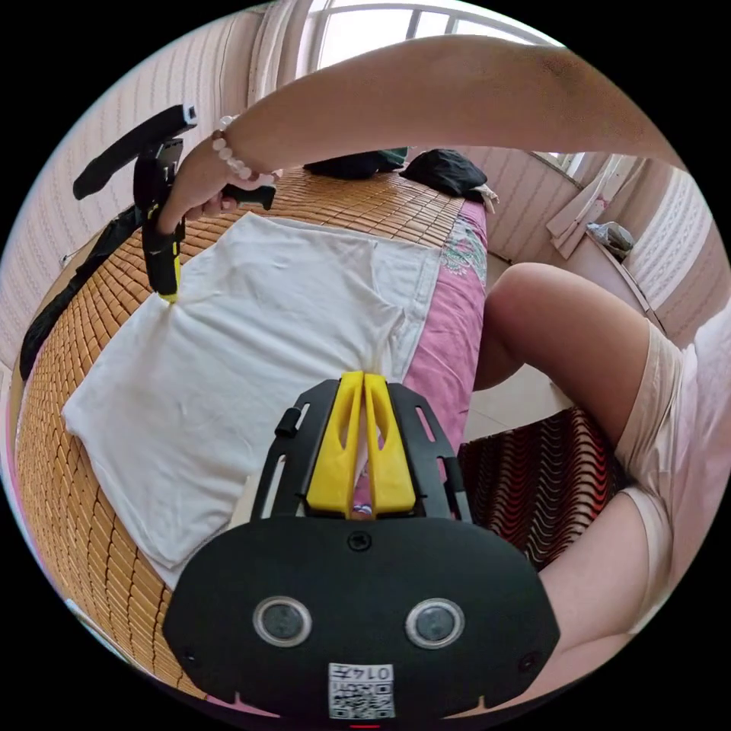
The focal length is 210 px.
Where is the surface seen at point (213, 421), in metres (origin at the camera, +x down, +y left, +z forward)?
(0.045, 0.142, 0.164)

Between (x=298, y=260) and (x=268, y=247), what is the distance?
0.236 ft

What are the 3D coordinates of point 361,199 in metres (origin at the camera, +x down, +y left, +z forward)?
(-0.430, 0.016, 0.432)

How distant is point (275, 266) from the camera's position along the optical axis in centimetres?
27.1

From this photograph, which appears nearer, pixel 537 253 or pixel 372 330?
pixel 372 330

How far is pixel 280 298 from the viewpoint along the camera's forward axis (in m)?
0.24

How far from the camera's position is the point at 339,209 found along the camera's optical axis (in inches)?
15.29

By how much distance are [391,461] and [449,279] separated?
1.051ft

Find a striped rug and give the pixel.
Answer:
(533, 480)

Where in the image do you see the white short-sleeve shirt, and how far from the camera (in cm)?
[250, 343], 20.7 cm

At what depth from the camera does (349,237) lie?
318 millimetres

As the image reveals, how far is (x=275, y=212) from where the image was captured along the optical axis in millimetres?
373

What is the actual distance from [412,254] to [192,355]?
347 mm

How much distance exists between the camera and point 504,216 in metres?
1.24

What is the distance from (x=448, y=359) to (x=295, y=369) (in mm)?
169

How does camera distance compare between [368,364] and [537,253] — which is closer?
[368,364]

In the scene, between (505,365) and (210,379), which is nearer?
(210,379)

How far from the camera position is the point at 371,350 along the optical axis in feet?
0.72

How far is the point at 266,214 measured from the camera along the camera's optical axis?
368 mm

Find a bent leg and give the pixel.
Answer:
(571, 327)
